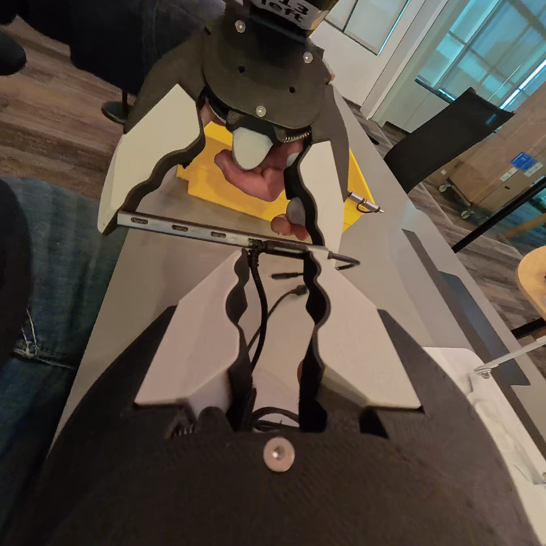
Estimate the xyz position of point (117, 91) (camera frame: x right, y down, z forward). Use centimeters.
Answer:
(-109.1, -126.8, 184.5)

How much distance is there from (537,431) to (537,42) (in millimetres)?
6582

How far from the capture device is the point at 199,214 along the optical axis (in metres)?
0.382

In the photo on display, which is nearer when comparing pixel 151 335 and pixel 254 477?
pixel 254 477

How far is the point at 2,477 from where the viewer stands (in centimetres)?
18.9

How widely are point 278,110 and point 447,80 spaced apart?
6.181 m

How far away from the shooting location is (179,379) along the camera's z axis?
0.221 feet

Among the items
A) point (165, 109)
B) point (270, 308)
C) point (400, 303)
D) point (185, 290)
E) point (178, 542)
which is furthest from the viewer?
point (400, 303)

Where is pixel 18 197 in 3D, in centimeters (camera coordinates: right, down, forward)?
(-27.6, -8.2, 28.5)

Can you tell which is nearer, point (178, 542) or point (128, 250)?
point (178, 542)

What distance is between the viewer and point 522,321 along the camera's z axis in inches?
86.88

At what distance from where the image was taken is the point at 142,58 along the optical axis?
222 millimetres

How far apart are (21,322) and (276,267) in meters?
0.276

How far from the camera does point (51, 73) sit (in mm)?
1654

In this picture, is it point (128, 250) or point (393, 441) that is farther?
point (128, 250)

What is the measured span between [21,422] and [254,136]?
0.947 feet

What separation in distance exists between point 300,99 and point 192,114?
0.064m

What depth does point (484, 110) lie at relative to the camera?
1.003m

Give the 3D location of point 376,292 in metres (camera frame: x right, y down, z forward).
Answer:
(0.181, 0.035, 0.441)

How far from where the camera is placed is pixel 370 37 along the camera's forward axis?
4.164 meters

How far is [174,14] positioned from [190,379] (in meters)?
0.258

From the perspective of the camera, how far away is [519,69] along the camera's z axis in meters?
4.339

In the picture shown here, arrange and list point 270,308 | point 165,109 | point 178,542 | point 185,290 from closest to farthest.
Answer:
point 178,542 < point 165,109 < point 185,290 < point 270,308
